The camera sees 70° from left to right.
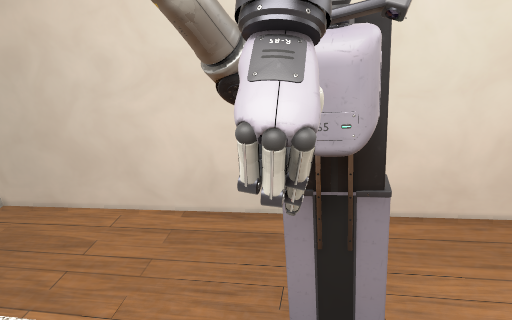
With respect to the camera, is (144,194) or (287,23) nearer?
(287,23)

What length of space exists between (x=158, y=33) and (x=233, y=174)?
92.2 cm

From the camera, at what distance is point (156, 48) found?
6.759 ft

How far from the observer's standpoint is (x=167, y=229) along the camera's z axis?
7.559 ft

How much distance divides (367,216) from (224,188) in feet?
5.072

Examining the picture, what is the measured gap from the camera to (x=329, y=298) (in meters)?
0.991

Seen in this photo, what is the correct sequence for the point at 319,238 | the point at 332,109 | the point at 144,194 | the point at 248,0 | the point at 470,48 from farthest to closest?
the point at 144,194 → the point at 470,48 → the point at 319,238 → the point at 332,109 → the point at 248,0

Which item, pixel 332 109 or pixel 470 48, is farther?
pixel 470 48

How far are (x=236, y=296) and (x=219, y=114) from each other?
100.8 cm

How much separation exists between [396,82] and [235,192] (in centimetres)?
114.4

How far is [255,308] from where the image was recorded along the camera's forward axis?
64.98 inches

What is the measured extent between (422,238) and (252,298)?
0.982 m

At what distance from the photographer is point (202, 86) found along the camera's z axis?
2.099m

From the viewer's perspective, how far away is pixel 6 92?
2.384 m

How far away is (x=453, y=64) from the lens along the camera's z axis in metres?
1.794

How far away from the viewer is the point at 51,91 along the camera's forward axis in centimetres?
231.3

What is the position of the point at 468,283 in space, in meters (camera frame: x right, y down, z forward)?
(0.962, 0.559, 1.666)

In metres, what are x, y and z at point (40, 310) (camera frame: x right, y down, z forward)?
(-1.035, 0.723, 1.766)

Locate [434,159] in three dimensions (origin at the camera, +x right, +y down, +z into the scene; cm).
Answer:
(97.4, -0.3, 200.6)

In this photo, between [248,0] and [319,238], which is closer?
[248,0]

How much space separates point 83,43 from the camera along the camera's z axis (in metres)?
2.135

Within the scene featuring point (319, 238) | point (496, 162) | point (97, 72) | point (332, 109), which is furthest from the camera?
point (97, 72)

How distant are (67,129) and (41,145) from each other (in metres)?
0.267
